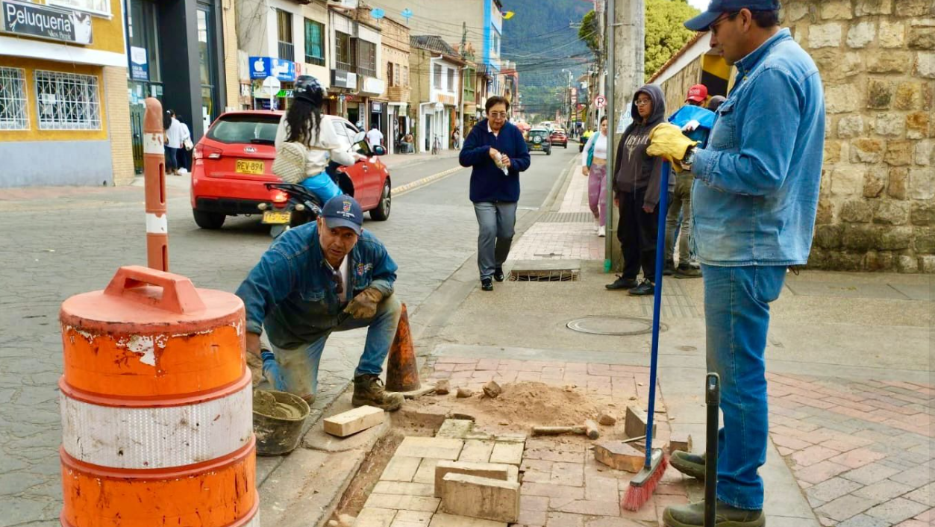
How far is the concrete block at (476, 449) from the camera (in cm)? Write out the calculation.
Edge pixels: (461, 451), (492, 451)
Physical size ~ 14.7 cm
Apparent size = 492 - 461 = 31 px
Focal length ~ 790 px
Distance = focal length * physical size / apparent size = 790 * 14.7 / 31 = 374.6 cm
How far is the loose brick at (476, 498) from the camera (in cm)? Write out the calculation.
Edge pixels: (441, 495), (520, 505)
Physical size ~ 31.4 cm
Apparent size = sqrt((520 - 441)**2 + (505 - 495)**2) = 80 px
Distance = focal length * physical size / apparent size = 790 * 31.4 / 80 = 310.1 cm
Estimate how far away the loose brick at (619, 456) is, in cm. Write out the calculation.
Edge pixels: (593, 449), (644, 460)
Physical size ~ 23.5 cm
Apparent size = sqrt((644 - 593)**2 + (460 - 449)**2) = 52 px
Distance = focal length * physical size / apparent size = 790 * 23.5 / 52 = 357.0 cm
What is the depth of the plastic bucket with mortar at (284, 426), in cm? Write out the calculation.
Edge pixels: (277, 390), (277, 456)
Physical size ~ 30.2 cm
Apparent size = 456 - 390 = 66 px
Distance = focal length * physical size / apparent size = 790 * 30.2 / 66 = 361.5 cm
